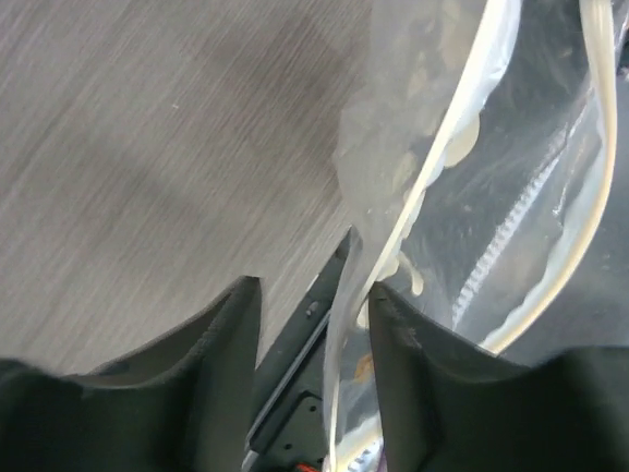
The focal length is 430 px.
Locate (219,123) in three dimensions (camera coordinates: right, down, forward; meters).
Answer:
(-0.071, -0.085, 0.323)

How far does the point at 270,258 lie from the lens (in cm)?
35.9

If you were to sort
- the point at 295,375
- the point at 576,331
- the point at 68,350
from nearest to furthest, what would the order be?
the point at 68,350
the point at 295,375
the point at 576,331

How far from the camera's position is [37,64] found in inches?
10.79

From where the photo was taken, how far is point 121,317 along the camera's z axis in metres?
0.32

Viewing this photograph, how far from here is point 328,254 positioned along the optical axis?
37.9 centimetres

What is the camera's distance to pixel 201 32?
30.8cm

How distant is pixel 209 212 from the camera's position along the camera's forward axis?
33.2cm

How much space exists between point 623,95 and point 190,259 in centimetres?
52.0

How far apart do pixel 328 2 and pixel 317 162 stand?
0.13 meters

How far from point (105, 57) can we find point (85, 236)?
123 millimetres

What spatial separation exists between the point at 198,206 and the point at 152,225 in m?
0.04

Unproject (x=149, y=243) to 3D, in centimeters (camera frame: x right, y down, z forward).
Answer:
(-12.2, 0.6, 31.9)

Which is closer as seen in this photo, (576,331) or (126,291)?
(126,291)

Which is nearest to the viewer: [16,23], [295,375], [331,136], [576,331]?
[16,23]

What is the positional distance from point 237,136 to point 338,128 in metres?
0.09

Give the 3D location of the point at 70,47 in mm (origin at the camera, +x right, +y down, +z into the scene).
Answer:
(-160, -123, 279)

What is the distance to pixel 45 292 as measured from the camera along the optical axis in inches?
11.75

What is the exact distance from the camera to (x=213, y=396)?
0.08 metres

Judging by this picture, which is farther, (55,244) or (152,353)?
(55,244)

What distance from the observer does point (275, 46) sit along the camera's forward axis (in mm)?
329

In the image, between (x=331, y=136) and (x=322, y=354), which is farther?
(x=322, y=354)

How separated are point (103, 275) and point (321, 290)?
0.18m
